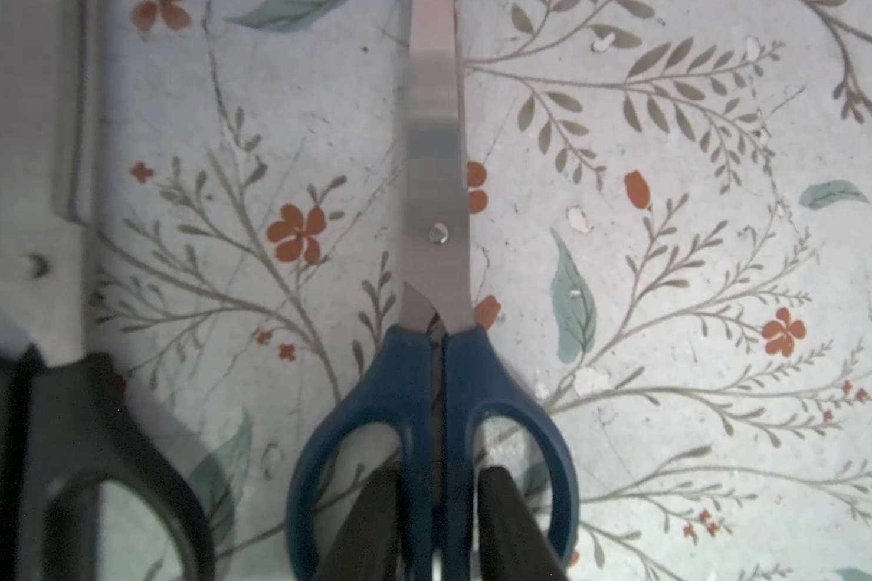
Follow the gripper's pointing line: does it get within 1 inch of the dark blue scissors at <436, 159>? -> No
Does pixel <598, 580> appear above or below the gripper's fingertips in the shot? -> Pixel <598, 580> appears below the gripper's fingertips in the shot.
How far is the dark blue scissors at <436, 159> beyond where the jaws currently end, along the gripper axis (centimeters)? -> Roughly 2.8 centimeters ahead of the tips.
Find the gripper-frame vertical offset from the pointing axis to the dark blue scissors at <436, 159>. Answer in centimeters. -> Shift 6.7 centimeters up.
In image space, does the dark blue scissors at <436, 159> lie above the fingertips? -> Yes.
